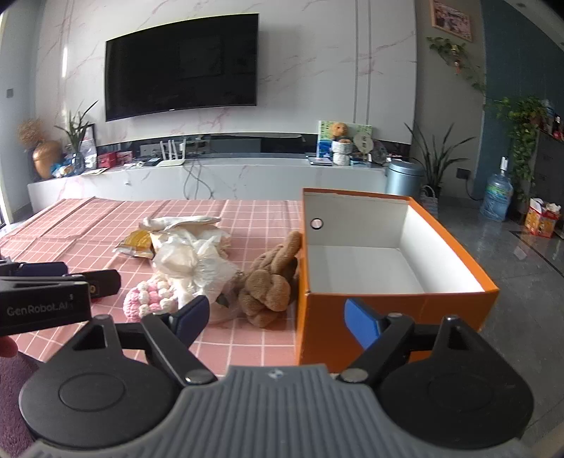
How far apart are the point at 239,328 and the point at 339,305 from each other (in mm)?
163

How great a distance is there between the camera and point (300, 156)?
73.98 inches

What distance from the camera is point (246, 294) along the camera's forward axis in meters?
0.32

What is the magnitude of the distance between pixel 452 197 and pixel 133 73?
2.87 meters

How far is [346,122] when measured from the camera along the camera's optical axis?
5.811 ft

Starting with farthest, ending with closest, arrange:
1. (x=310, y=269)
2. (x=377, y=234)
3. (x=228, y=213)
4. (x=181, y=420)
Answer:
(x=228, y=213) → (x=377, y=234) → (x=310, y=269) → (x=181, y=420)

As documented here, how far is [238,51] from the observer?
1.46m

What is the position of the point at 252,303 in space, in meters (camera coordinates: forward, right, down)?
(0.313, -0.030, 0.081)

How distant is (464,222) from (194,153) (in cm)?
218.0

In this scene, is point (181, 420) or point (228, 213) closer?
point (181, 420)

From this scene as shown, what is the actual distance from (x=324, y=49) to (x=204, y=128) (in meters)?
1.06

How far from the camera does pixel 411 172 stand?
145.9cm

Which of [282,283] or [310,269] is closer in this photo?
[282,283]

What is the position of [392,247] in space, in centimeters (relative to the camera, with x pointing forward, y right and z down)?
(51.3, 23.9, 2.2)

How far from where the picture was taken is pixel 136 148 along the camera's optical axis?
1.85 meters

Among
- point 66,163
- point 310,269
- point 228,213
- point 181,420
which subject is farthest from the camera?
point 66,163

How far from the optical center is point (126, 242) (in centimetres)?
44.3

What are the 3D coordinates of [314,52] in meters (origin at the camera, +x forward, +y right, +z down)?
(1.534, 0.266, -1.312)

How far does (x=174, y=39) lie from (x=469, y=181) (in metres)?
2.73

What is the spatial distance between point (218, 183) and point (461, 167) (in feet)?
6.83

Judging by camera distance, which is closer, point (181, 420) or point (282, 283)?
point (181, 420)

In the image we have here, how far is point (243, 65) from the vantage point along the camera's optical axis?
150.5 centimetres

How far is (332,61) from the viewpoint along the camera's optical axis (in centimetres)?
156.1
